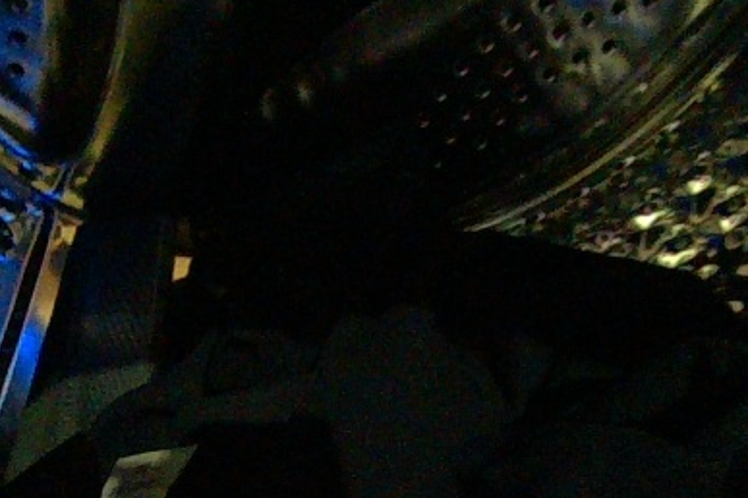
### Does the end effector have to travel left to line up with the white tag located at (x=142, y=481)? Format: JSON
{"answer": true}

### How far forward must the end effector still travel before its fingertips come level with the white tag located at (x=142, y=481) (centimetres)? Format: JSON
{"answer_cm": 8.9}

